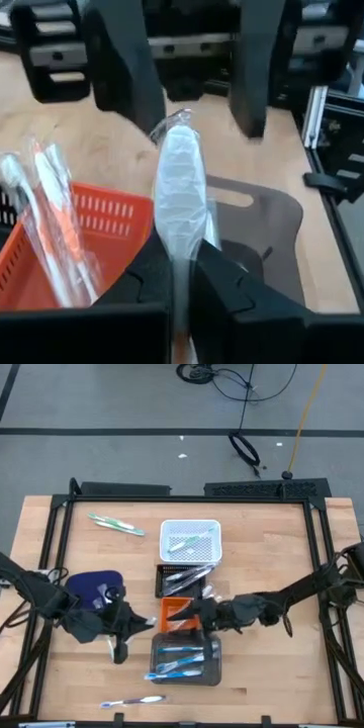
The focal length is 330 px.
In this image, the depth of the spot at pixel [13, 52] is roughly 57.1 cm.
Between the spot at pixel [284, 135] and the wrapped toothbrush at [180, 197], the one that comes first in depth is the wrapped toothbrush at [180, 197].
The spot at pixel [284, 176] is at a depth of 48.8 cm.
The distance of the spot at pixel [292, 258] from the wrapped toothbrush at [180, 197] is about 25.5 cm.
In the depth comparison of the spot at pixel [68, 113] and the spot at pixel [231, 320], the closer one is the spot at pixel [231, 320].
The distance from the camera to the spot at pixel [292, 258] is 31.8 cm.
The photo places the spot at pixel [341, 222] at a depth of 44.3 cm.
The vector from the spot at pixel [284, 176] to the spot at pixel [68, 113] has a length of 33.2 cm.
